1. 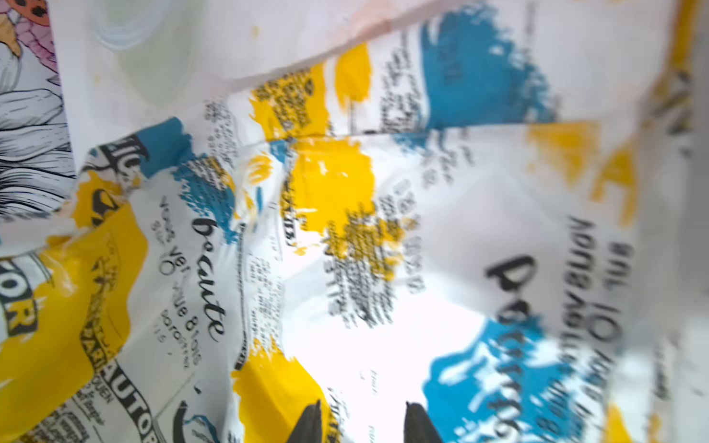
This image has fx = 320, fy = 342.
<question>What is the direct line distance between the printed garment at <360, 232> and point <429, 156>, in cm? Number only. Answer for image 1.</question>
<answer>4.7</answer>
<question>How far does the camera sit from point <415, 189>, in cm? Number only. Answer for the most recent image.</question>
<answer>12.4</answer>
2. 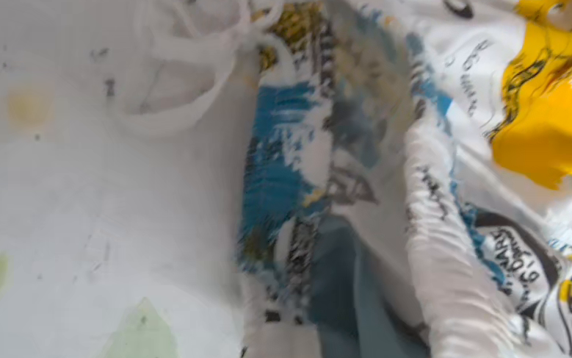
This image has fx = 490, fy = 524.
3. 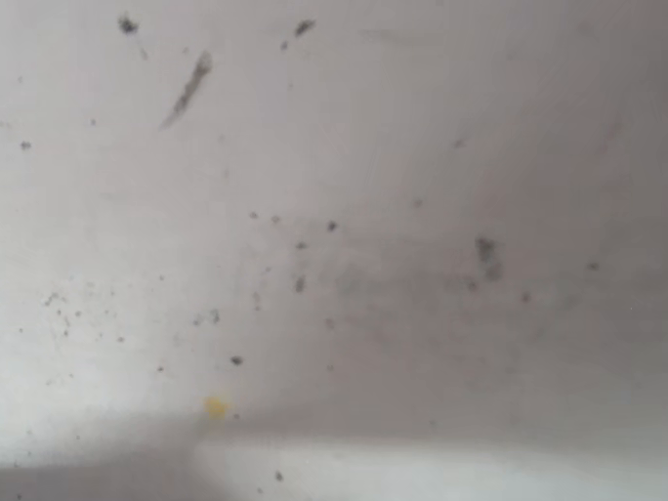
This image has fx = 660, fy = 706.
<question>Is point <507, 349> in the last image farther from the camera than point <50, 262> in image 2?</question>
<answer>Nope</answer>
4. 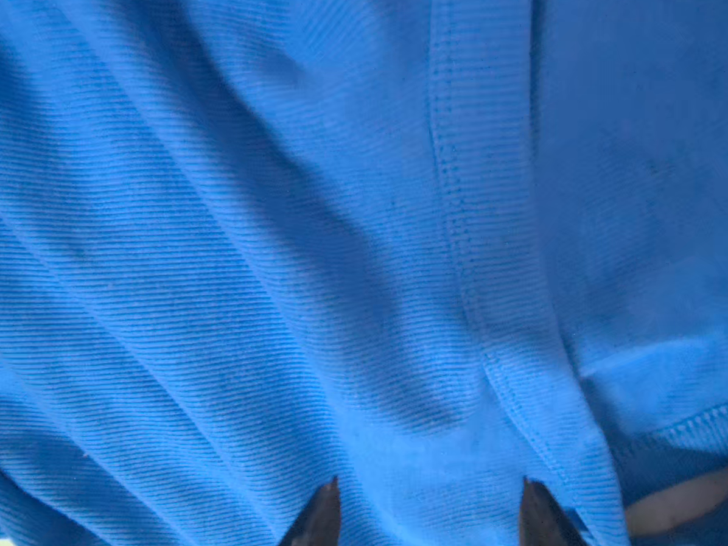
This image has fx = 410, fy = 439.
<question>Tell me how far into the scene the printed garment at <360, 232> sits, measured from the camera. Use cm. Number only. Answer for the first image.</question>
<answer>14.7</answer>
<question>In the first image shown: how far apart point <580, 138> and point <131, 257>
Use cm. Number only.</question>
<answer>21.3</answer>
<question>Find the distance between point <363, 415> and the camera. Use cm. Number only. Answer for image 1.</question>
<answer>16.9</answer>
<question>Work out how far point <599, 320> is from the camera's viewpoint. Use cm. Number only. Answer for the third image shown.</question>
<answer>10.7</answer>
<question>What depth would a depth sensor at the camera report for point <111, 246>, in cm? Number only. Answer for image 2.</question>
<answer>18.9</answer>
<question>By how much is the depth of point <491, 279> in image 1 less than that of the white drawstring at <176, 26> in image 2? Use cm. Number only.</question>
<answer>8.4</answer>
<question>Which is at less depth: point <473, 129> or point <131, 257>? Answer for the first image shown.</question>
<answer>point <473, 129></answer>
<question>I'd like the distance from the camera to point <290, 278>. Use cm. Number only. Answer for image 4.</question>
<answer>11.5</answer>
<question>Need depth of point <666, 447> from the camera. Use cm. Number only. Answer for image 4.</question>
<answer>12.1</answer>
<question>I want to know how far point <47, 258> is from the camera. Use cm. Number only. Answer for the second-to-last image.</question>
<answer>11.7</answer>
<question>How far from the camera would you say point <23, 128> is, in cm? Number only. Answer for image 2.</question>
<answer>18.4</answer>
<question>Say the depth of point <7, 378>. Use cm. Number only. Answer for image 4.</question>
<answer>17.0</answer>
